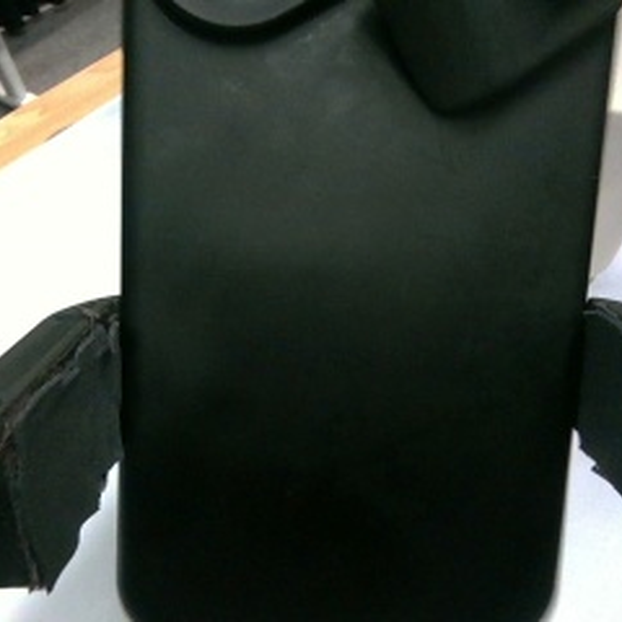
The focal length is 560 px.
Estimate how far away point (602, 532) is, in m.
0.199
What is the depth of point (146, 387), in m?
0.088
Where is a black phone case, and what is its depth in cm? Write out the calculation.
Location: (356, 229)
Opposite edges: (124, 309), (578, 314)
Span in the image = √((578 - 124)² + (314 - 309)²) = 454 px
Physical span ≈ 6.9 cm
Distance from the camera = focal length · physical span / span in the image = 560 · 6.9 / 454 = 8.5 cm
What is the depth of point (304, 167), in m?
0.085
